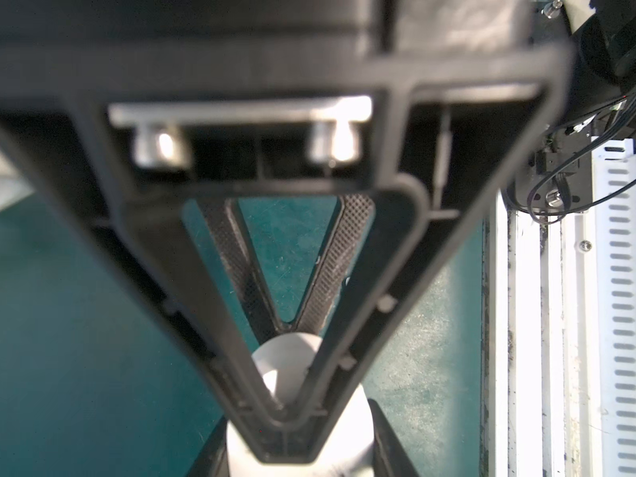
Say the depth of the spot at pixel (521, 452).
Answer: 24.6 cm.
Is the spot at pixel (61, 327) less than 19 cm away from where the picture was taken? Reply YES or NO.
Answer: NO.
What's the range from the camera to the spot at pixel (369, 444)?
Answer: 7.2 cm.
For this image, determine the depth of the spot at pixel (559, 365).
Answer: 26.1 cm.
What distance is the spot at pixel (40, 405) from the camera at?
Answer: 22.7 cm.
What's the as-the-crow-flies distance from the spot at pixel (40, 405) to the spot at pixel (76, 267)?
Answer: 13.1 cm.
